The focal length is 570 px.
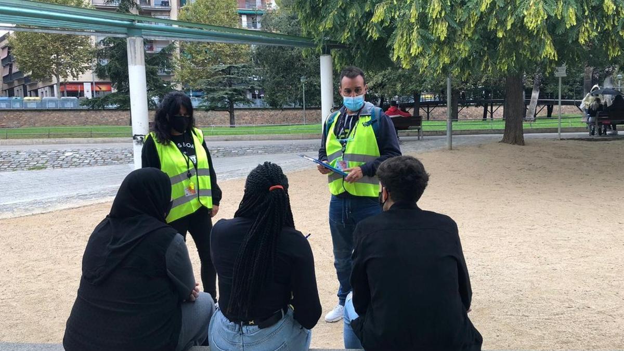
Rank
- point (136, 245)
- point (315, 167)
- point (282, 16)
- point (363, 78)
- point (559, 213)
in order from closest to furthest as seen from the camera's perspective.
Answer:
1. point (136, 245)
2. point (363, 78)
3. point (559, 213)
4. point (315, 167)
5. point (282, 16)

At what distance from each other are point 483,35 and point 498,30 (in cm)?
78

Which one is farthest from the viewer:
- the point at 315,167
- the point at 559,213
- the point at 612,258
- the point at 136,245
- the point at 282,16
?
the point at 282,16

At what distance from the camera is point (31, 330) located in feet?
15.2

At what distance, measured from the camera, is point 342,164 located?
4293 millimetres

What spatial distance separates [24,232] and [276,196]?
6559mm

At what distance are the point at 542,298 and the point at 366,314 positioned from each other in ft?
9.38

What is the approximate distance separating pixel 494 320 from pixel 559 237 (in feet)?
9.84

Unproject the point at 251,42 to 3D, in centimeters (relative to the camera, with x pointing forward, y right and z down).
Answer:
(1319, -139, -307)

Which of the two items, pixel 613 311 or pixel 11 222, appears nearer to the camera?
pixel 613 311

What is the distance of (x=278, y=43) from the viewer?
1379 cm

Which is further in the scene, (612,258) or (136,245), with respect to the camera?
(612,258)

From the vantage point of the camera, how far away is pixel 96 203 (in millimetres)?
10031

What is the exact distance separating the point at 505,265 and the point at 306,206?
4.18 meters

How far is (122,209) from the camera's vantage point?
9.34 ft

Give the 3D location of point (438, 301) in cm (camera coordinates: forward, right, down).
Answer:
(245, 55, 54)

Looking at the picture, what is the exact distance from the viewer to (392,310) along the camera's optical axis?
8.14 feet

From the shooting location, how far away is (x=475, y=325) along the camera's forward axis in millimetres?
4430

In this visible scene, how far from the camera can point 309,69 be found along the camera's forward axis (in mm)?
38688

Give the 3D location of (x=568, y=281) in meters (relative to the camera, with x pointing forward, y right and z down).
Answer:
(5.37, 2.42, 1.00)

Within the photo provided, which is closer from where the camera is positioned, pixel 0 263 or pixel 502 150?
pixel 0 263

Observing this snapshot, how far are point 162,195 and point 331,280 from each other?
3.00 meters

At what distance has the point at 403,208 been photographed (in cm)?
273
